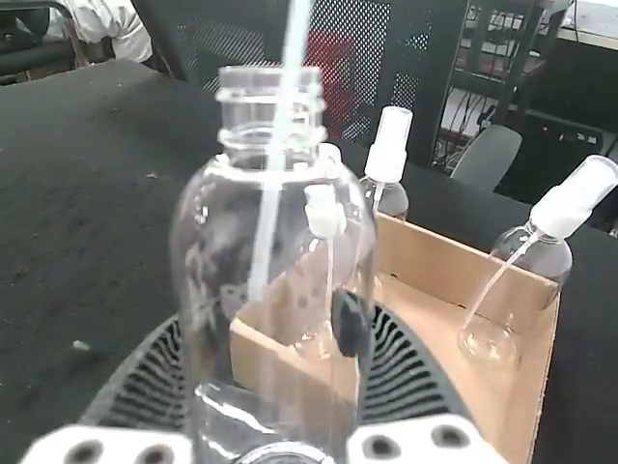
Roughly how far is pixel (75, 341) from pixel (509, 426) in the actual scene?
~0.260 m.
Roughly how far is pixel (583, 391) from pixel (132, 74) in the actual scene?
~0.618 m.
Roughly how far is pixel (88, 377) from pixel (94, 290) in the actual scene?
~0.070 m.
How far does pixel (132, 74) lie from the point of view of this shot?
~0.611 m.
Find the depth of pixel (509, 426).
~0.235 m.
